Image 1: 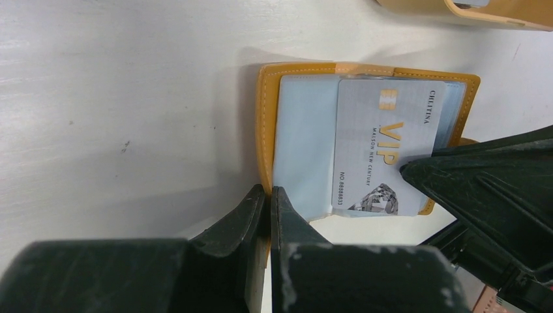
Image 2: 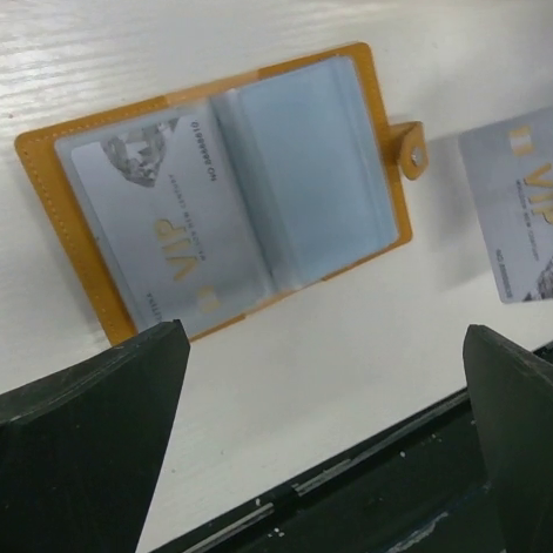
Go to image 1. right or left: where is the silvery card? right
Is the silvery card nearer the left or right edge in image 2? right
